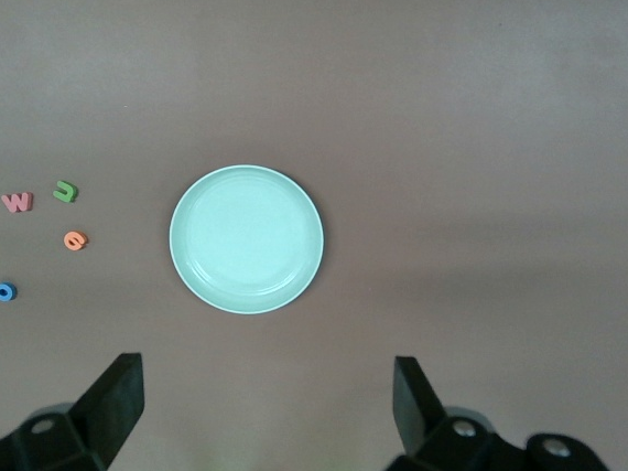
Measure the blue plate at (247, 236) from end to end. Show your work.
Actual span ≈ 19.8 cm
Edges: (170, 239), (323, 239)
Apparent span = 323 - 170 = 153 px
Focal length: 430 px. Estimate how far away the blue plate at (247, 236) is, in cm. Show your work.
Depth = focal length * actual span / apparent span = 430 * 19.8 / 153 = 55.6 cm
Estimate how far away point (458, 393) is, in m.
0.616
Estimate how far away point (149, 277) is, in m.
0.586
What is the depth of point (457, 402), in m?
0.619
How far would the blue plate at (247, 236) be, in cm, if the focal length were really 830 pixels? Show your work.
Depth = focal length * actual span / apparent span = 830 * 19.8 / 153 = 107.4 cm
